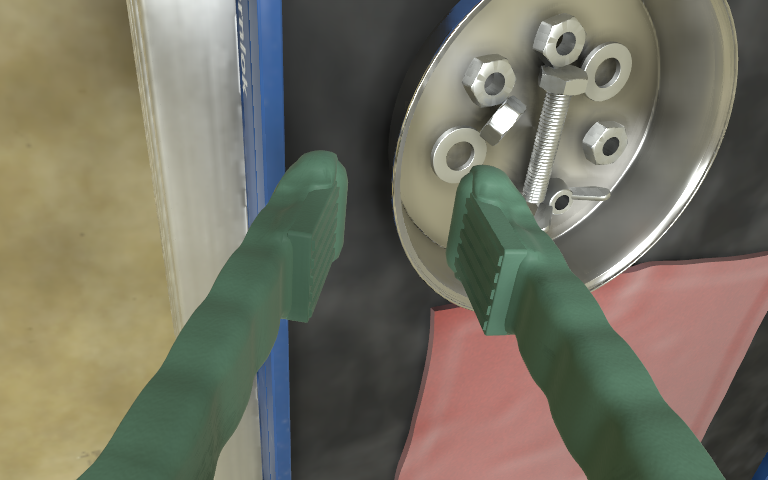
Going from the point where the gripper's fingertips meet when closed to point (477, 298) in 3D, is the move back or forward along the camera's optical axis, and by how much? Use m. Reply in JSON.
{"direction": "back", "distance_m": 0.020}

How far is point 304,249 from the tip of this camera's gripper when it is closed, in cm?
4.6

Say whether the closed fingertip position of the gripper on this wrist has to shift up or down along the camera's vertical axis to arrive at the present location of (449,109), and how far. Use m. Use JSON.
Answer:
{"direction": "up", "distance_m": 0.042}

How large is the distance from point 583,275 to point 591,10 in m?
0.114

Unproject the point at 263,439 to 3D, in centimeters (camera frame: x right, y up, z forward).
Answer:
(-6.6, -11.0, 33.8)

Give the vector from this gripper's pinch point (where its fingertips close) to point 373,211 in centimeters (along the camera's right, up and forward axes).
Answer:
(-0.9, 0.4, 8.5)

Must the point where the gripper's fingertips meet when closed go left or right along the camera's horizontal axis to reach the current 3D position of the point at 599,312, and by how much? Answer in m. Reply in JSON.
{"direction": "right", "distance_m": 0.040}

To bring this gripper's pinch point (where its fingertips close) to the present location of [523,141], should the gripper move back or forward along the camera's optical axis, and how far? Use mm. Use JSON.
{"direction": "forward", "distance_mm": 81}

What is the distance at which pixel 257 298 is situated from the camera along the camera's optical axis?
4.71 inches

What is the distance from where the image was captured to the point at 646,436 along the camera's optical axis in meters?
0.096

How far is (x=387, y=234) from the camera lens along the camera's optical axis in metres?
0.271

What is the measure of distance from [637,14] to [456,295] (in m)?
0.134

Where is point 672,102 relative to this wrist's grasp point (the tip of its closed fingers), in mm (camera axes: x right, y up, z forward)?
(122, 52, 90)

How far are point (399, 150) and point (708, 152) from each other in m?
0.145

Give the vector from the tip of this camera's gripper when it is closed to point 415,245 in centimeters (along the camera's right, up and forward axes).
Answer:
(0.8, -1.0, 6.1)

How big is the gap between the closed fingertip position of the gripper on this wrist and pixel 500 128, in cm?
7.2

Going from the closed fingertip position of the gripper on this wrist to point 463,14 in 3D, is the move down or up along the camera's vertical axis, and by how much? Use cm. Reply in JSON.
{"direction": "up", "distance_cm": 6.5}

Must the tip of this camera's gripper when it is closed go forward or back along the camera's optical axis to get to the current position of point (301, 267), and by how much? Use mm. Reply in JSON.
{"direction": "back", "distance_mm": 36}

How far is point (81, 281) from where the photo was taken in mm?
1260

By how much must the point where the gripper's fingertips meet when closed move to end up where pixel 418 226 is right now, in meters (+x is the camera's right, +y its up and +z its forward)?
(0.011, -0.002, 0.083)
